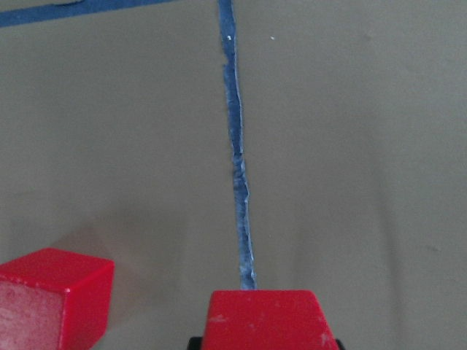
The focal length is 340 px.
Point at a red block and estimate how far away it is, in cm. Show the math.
Pixel: (246, 320)
Edge pixels: (207, 320), (325, 320)
Size in the image = 325 - 207 = 118 px
True size: about 4.4 cm
Depth = focal length * true size / size in the image = 340 * 4.4 / 118 = 12.7 cm
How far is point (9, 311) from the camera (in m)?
0.170
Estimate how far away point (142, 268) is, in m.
0.215
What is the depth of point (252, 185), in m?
0.205
